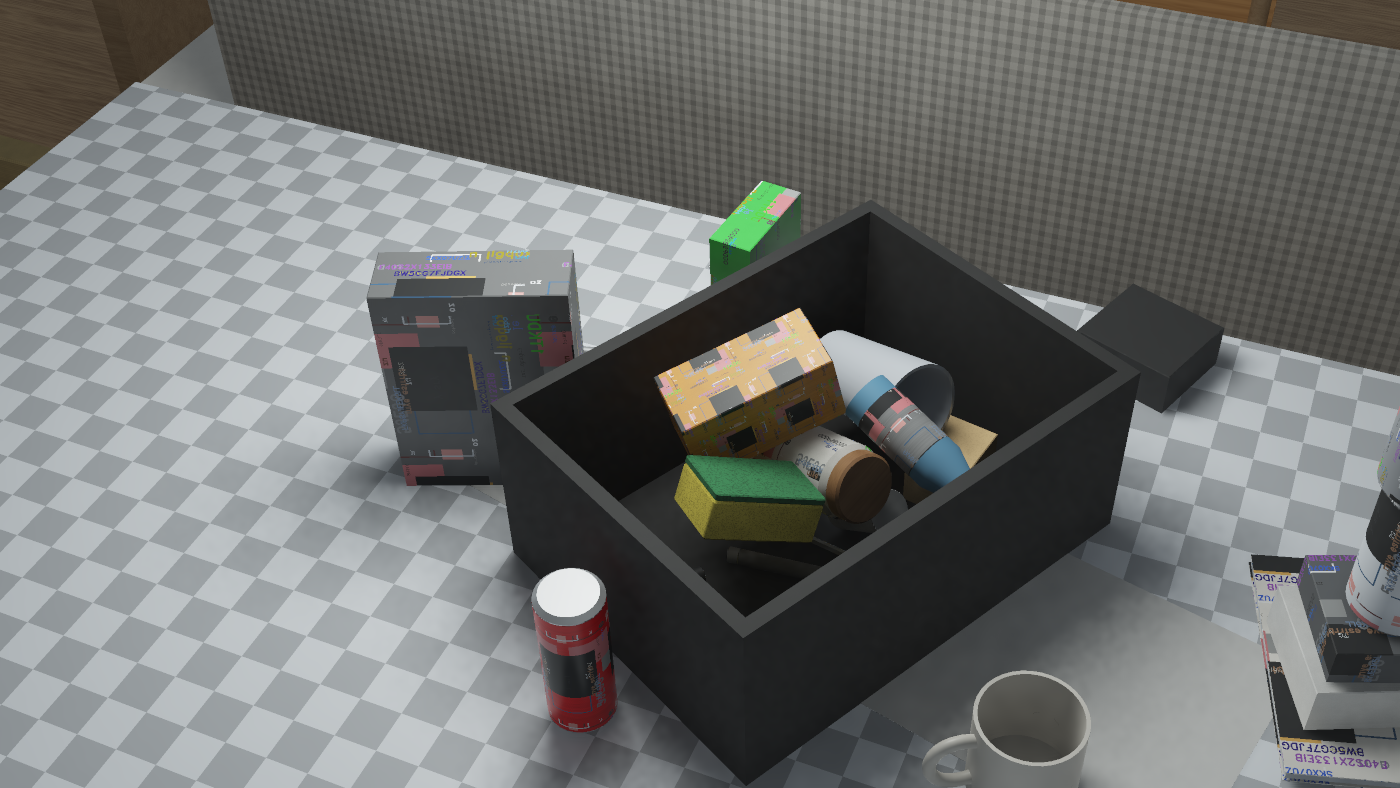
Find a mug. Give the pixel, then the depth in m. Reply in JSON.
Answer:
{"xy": [1021, 731], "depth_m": 1.209}

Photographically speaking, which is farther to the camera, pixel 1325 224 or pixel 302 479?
pixel 1325 224

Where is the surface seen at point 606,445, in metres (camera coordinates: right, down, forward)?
(-0.077, 0.043, 1.352)

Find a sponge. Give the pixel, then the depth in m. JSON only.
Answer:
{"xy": [749, 499], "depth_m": 1.208}

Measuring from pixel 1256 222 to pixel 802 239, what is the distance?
53.6cm

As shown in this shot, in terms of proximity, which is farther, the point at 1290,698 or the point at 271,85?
the point at 271,85

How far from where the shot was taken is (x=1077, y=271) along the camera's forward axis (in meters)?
1.770

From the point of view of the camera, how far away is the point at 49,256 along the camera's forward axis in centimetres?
168.8

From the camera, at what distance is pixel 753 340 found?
1.270 m

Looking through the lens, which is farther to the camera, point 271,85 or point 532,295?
point 271,85

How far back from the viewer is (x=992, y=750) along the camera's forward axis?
111.8 cm

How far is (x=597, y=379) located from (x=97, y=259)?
67.2 cm

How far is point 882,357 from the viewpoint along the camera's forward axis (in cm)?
134.8

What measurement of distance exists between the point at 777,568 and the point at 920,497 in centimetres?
14.4

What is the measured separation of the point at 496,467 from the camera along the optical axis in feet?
4.624

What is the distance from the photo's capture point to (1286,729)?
120.2cm

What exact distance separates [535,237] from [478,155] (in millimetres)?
374

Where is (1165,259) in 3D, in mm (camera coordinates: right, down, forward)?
(488, -141, 1714)

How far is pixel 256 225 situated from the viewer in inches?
67.60
